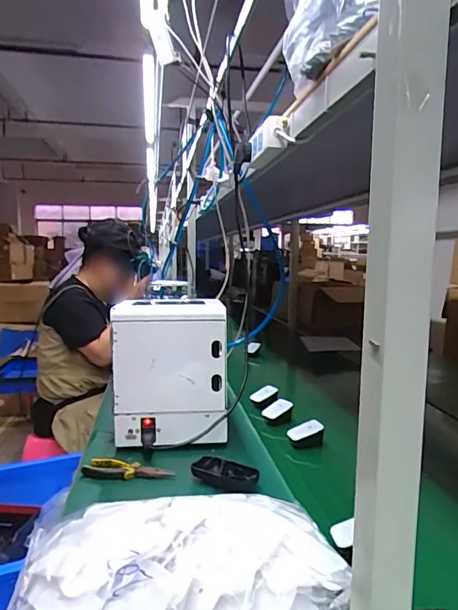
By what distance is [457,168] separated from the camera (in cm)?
98.3

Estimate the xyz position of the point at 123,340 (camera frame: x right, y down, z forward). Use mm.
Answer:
(-194, 65, 835)

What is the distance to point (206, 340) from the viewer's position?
2.775ft

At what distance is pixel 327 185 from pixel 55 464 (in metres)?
1.180

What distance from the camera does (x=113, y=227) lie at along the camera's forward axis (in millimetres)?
1586

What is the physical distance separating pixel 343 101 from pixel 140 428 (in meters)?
0.645

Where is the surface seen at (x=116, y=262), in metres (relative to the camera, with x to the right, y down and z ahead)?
(-0.367, -0.141, 1.482)

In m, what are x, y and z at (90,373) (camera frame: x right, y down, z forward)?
(-0.468, 0.230, 1.526)

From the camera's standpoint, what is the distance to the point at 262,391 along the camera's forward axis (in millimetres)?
1145

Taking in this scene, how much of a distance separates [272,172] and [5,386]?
1.521m

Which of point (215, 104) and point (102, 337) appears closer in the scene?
point (215, 104)

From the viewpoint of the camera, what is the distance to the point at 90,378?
1.523 m

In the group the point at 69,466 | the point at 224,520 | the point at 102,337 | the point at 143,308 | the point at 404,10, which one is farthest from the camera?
the point at 102,337

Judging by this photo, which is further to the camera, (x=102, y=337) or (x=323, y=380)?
(x=323, y=380)

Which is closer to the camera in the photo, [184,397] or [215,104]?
[184,397]

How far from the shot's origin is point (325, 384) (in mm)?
2053

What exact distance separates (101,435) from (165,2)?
1.196 metres

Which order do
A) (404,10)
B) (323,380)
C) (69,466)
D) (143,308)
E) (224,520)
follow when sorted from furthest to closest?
(323,380)
(69,466)
(143,308)
(224,520)
(404,10)

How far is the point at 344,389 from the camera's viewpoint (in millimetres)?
2012

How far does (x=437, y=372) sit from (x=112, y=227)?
3.896 ft

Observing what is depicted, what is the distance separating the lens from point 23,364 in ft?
7.155

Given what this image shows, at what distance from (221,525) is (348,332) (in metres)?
1.555

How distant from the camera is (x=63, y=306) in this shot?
1.511 m
